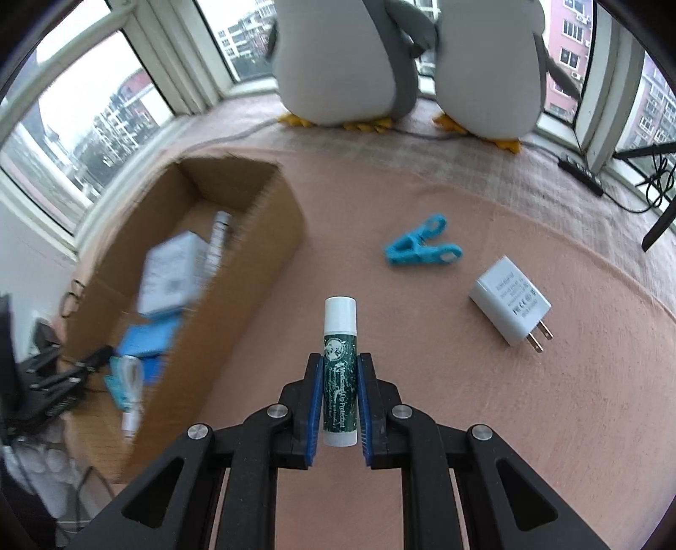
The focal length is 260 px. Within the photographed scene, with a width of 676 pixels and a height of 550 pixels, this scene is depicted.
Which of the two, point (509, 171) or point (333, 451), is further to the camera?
point (509, 171)

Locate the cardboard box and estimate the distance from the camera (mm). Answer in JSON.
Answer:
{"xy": [271, 237], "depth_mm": 163}

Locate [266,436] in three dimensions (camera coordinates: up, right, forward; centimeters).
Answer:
(-4.0, -2.1, 6.4)

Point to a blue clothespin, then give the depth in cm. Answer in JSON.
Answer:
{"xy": [421, 250], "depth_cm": 16.7}

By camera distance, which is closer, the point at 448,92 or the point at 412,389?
the point at 412,389

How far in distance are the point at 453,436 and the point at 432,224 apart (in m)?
0.143

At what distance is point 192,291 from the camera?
174 millimetres

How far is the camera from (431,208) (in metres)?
0.195

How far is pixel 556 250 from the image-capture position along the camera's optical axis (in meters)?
0.158

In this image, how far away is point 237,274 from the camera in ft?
0.478

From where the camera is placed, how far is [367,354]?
4.62 inches

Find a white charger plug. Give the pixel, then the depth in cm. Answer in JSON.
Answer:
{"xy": [509, 305], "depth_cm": 13.1}

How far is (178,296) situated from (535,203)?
0.314 m

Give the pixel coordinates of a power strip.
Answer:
[581, 176]

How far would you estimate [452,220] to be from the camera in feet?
0.613

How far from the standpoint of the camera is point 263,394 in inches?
6.37

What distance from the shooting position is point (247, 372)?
170 mm

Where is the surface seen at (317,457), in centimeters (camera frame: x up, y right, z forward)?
(-10.2, -1.4, 13.9)

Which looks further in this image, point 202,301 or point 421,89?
point 421,89

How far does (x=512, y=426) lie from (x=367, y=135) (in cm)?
30.2

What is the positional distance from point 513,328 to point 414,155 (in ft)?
0.622
